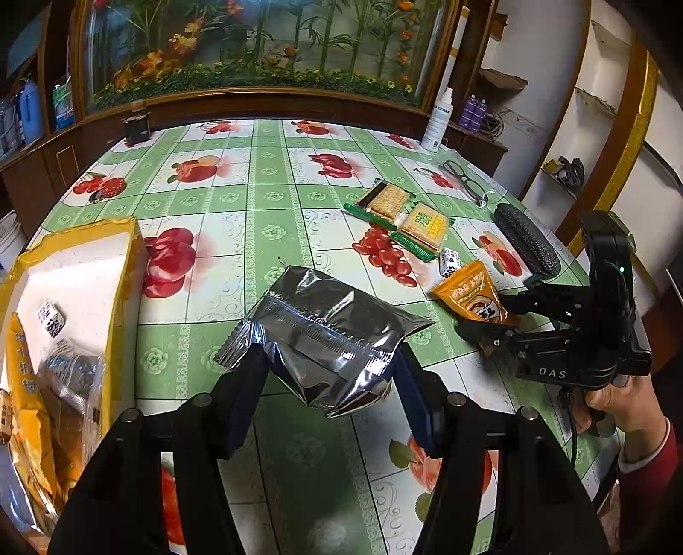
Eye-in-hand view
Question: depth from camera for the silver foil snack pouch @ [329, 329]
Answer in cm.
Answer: 11.4 centimetres.

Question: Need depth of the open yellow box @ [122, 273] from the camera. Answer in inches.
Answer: 5.4 inches.

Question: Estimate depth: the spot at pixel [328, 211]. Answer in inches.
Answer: 11.4 inches.

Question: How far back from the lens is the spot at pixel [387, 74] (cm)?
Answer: 102.8 centimetres.

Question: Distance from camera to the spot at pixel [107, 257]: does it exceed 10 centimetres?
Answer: Yes.

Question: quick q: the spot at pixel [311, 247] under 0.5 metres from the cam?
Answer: Yes.

